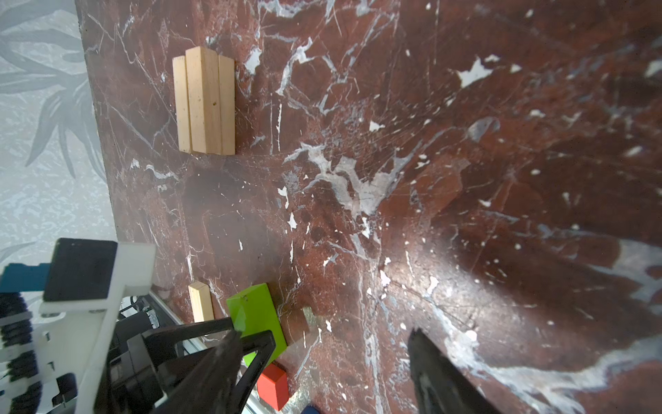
[request] Given the lime-green brick @ x=253, y=315 and the plank @ x=201, y=58, which one is closer to the end-effector's fingertips?
[reply] The lime-green brick
[request] The plank @ x=201, y=58 stays where it is. Does the red cube @ x=272, y=381 need to move up or down in the image to get there?
[reply] Up
[request] Tell me: does a rightward step of the gripper take it away from the red cube @ x=272, y=381?
[reply] Yes
[request] moving the gripper 43 mm forward: do the fingertips end up past the red cube @ x=272, y=381?
[reply] No
